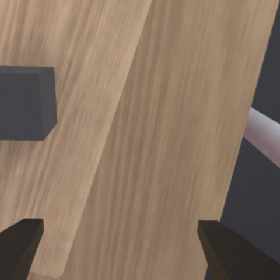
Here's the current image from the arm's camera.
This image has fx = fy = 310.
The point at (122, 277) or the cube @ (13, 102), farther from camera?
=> point at (122, 277)
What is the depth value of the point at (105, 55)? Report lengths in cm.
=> 26.1
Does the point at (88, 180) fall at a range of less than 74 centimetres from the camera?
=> yes
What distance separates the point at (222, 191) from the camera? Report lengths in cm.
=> 30.7
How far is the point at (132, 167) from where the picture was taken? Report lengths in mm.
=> 295
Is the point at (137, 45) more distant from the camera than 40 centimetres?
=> no
